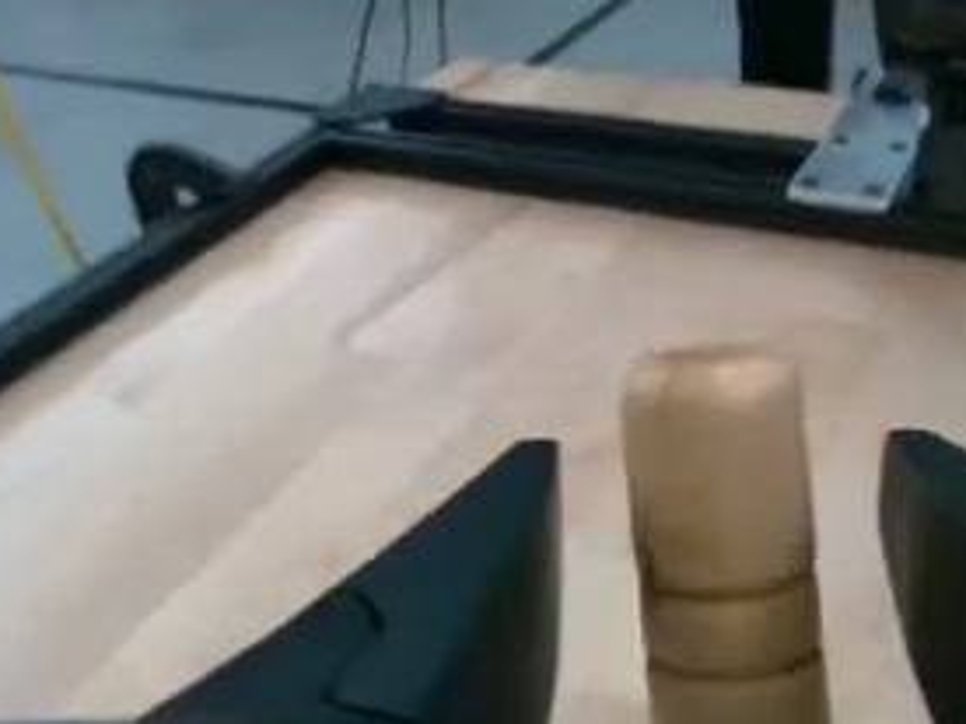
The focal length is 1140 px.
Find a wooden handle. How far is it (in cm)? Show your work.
Pixel: (712, 400)
Opposite edges: (645, 633), (816, 616)
Apparent size = sqrt((816 - 645)^2 + (633 - 616)^2) = 172 px
Real size: about 1.6 cm
Distance = focal length * real size / apparent size = 1140 * 1.6 / 172 = 10.6 cm
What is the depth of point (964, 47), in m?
0.50
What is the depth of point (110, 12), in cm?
412.6
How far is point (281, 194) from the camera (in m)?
0.64
